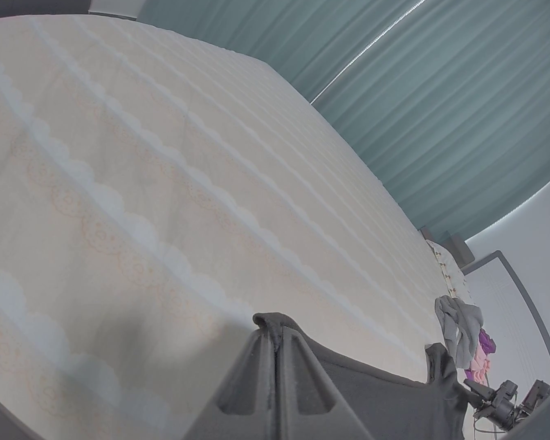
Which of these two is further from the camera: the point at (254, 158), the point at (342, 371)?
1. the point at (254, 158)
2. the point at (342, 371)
1
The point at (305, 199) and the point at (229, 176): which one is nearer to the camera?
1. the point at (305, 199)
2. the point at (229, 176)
2
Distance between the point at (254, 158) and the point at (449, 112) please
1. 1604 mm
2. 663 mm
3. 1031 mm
1
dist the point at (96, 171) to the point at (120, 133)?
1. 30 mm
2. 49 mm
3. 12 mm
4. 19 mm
2
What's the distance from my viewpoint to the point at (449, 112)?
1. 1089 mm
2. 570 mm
1
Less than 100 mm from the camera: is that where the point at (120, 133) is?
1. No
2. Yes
1
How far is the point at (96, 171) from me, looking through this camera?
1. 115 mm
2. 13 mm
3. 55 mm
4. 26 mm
1
